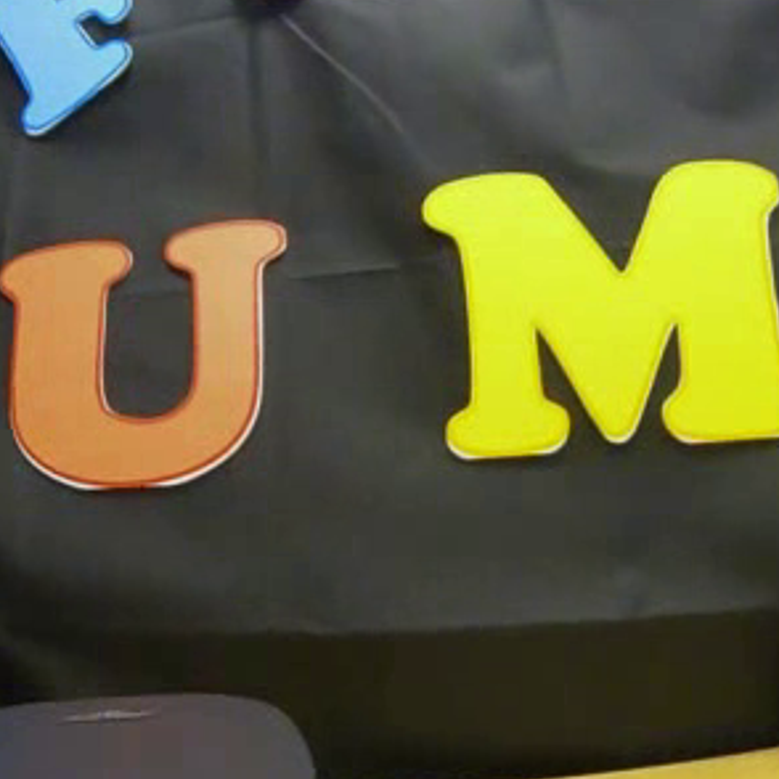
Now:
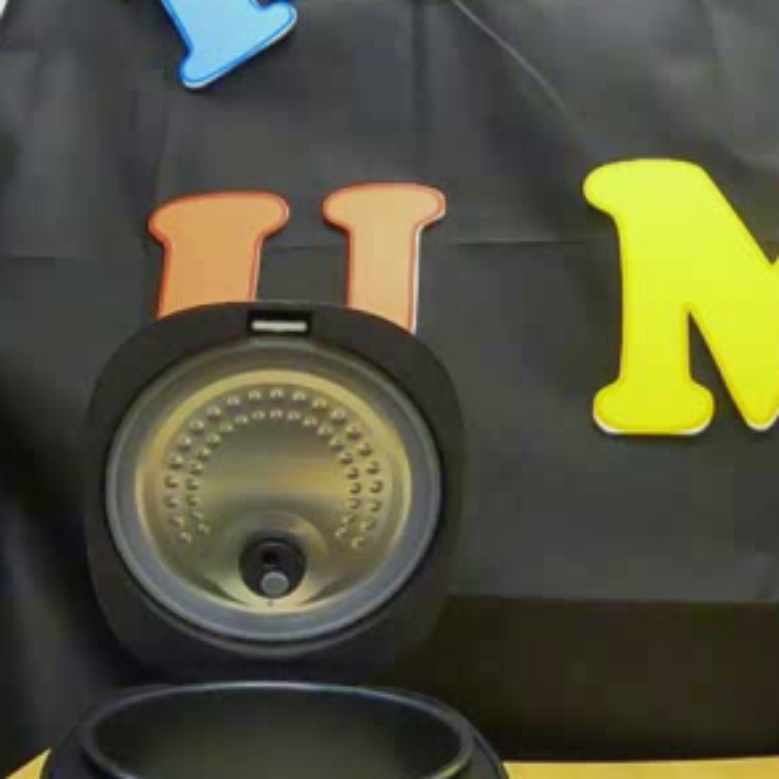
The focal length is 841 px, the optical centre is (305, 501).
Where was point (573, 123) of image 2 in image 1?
[411, 142]
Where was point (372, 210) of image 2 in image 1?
[214, 250]
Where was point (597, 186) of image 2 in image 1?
[436, 207]
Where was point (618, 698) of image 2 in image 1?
[501, 720]
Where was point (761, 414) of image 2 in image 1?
[620, 427]
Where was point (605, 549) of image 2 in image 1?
[469, 576]
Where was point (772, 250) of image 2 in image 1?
[621, 257]
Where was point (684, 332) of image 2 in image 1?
[534, 350]
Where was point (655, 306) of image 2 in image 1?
[502, 325]
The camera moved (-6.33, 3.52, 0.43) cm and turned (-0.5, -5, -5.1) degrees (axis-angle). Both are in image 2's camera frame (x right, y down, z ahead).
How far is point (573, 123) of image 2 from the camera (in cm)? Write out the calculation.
In image 1: (411, 142)
Lens distortion: too large to triangulate
Depth ≈ 69.8 cm
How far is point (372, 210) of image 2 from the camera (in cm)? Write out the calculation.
In image 1: (214, 250)
Lens distortion: too large to triangulate
Depth ≈ 77.6 cm
